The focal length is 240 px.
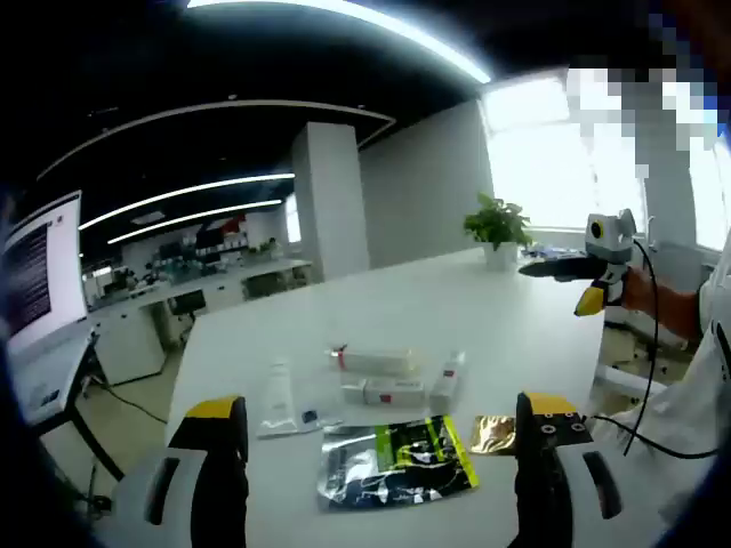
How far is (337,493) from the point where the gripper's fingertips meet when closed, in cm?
15.3

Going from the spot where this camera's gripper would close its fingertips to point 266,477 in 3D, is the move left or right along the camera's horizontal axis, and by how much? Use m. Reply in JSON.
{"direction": "left", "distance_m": 0.114}

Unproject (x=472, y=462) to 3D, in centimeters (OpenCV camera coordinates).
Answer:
(9.7, 17.6, 18.3)

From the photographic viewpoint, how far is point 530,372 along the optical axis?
30.3 centimetres

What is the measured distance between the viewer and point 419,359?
40.7 centimetres

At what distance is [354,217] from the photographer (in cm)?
306.5

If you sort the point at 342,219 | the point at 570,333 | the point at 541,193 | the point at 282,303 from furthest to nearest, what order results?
the point at 342,219 → the point at 541,193 → the point at 282,303 → the point at 570,333

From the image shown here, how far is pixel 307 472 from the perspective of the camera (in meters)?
0.19

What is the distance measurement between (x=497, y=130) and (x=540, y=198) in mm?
909

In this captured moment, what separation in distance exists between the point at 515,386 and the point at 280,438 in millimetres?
323

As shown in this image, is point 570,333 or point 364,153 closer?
point 570,333

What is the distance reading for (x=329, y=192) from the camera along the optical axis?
110.91 inches

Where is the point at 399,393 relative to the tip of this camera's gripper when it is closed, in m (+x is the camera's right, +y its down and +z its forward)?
(0.033, 0.089, 0.175)

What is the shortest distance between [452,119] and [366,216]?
218.8 cm

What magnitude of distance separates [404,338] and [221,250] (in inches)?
200.18

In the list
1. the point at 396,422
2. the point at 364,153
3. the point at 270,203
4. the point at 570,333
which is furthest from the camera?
the point at 270,203

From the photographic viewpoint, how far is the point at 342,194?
114.80 inches

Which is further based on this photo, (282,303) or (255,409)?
(282,303)

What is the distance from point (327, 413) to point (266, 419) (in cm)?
8.8

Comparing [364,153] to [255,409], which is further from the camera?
[364,153]

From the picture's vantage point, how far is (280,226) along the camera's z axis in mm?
4898

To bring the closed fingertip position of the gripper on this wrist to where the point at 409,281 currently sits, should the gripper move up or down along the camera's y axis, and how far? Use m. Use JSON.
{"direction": "up", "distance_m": 0.078}

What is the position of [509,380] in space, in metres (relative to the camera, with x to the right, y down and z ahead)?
(0.196, 0.136, 0.298)

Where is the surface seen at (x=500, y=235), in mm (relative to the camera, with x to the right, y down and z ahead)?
(576, -242, 997)

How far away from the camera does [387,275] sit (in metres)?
1.18

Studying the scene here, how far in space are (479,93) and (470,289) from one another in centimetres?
272.8

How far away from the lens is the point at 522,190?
2.08 meters
